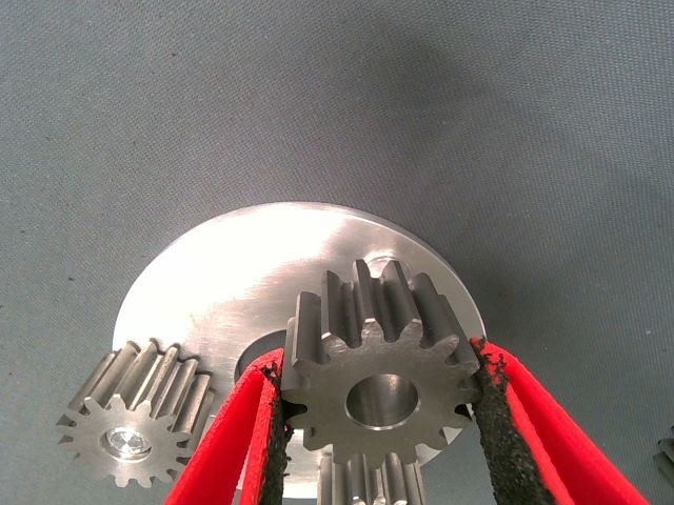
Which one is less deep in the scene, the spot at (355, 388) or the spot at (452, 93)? The spot at (355, 388)
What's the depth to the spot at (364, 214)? 129 mm
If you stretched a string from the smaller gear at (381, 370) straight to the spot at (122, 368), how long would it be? 95 mm
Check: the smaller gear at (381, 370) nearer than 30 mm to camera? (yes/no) No
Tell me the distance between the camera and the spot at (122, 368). 130 mm
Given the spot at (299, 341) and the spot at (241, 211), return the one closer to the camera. The spot at (299, 341)
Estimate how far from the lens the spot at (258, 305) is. 135 mm
